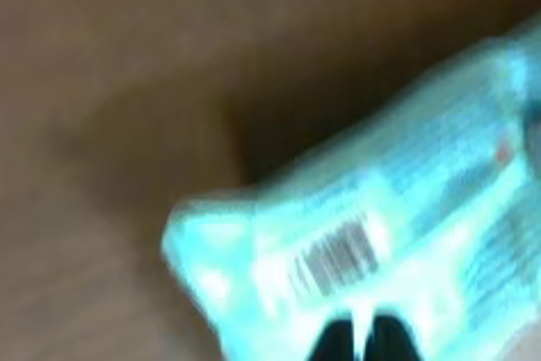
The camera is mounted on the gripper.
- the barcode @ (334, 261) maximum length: 2 centimetres
